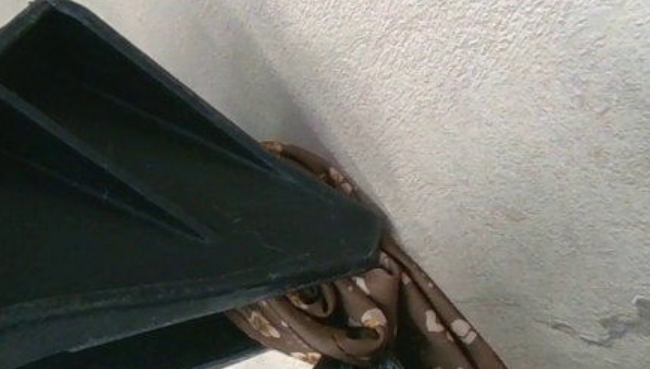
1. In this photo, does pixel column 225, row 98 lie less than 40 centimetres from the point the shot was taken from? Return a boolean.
True
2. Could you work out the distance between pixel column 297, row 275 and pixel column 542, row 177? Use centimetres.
About 5.0 centimetres.
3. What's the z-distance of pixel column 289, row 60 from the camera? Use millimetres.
About 154 millimetres.
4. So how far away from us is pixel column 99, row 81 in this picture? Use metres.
About 0.133 metres.
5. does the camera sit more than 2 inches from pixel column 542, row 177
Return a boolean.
True
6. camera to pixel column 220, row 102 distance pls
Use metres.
About 0.186 metres.
